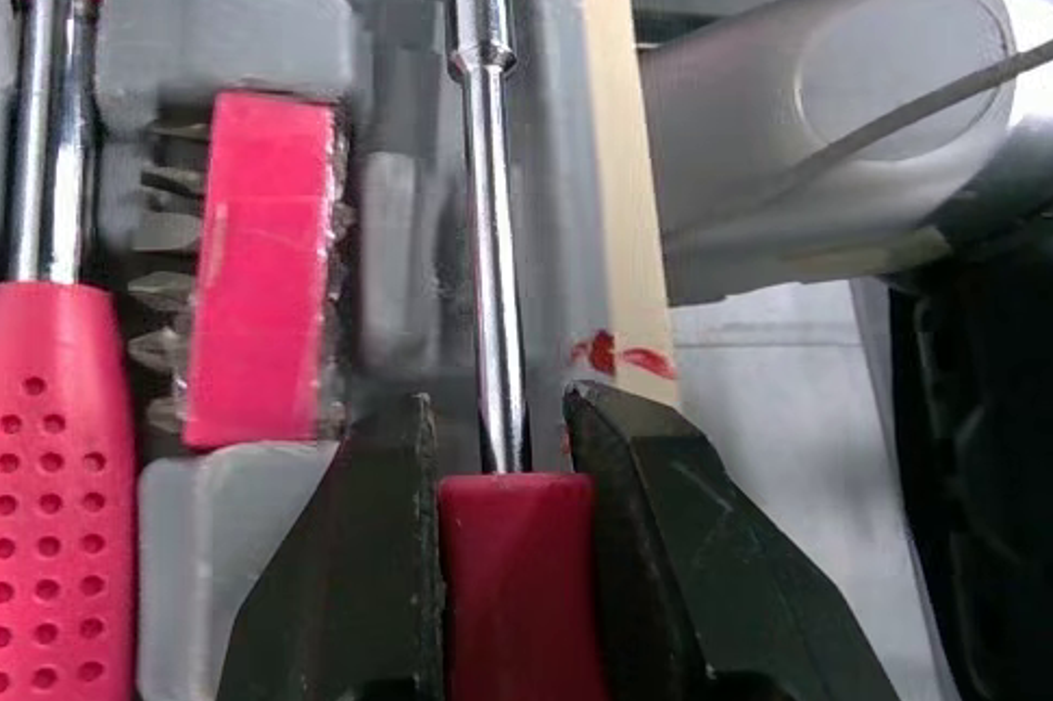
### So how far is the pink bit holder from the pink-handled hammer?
roughly 34 mm

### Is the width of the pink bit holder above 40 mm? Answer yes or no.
No

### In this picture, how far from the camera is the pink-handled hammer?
Looks like 98 mm.

